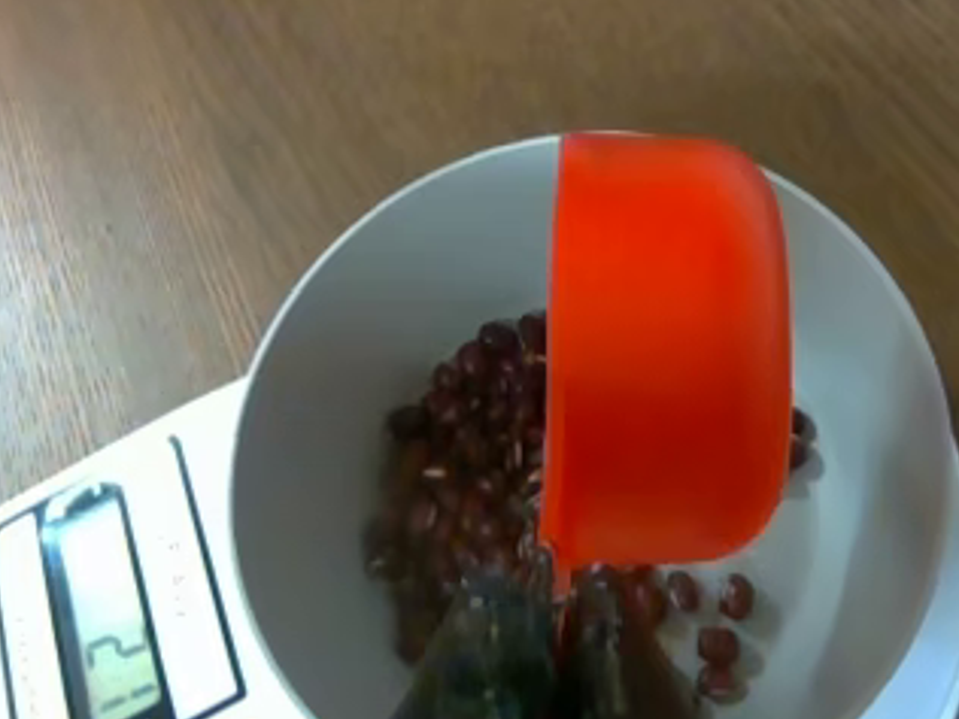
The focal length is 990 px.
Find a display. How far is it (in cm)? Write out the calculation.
Pixel: (101, 587)
Edges: (85, 512), (128, 717)
Apparent size = √((128 - 85)² + (717 - 512)²) = 209 px
Real size ≈ 5.0 cm
Depth = focal length · real size / apparent size = 990 · 5.0 / 209 = 23.7 cm
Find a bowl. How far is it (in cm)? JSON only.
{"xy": [438, 265], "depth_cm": 20.3}
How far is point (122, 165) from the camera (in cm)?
32.0
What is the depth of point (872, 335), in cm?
17.5
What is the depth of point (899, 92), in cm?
29.5
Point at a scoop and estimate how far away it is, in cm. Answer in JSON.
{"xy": [702, 432], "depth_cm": 10.1}
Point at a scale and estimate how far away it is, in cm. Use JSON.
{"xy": [141, 711], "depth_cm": 21.7}
